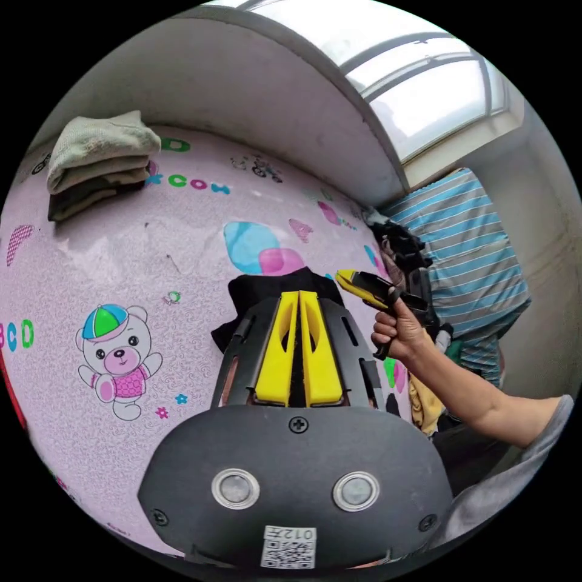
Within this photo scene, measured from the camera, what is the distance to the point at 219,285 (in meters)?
0.296

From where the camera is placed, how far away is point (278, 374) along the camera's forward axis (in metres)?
0.069

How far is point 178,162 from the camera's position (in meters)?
0.317

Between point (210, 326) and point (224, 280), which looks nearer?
point (210, 326)

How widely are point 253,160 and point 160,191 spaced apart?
1.419 ft

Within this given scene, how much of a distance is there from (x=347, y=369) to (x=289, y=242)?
445mm

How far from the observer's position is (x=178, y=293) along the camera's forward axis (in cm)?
24.2

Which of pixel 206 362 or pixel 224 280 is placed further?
pixel 224 280

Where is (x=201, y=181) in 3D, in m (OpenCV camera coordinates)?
(-0.238, -0.296, 0.349)

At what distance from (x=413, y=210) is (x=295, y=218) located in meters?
1.373

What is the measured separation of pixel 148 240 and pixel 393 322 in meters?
0.437

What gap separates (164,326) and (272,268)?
0.850 feet

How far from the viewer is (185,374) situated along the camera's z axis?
0.205 metres

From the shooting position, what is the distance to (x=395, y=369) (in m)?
0.634

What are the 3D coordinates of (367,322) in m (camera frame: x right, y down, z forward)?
(0.280, 0.102, 0.600)

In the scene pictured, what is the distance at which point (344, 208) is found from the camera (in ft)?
3.203

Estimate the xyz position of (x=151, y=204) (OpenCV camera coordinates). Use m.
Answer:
(-0.289, -0.185, 0.246)

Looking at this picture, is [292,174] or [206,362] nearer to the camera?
[206,362]

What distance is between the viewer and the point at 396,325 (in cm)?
23.8

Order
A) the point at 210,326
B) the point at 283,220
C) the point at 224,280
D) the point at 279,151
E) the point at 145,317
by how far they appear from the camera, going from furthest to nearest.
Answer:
the point at 279,151
the point at 283,220
the point at 224,280
the point at 210,326
the point at 145,317

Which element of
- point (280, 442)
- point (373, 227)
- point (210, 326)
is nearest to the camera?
point (280, 442)

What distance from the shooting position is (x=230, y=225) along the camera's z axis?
36.2 centimetres

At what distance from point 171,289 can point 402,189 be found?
1.827 m
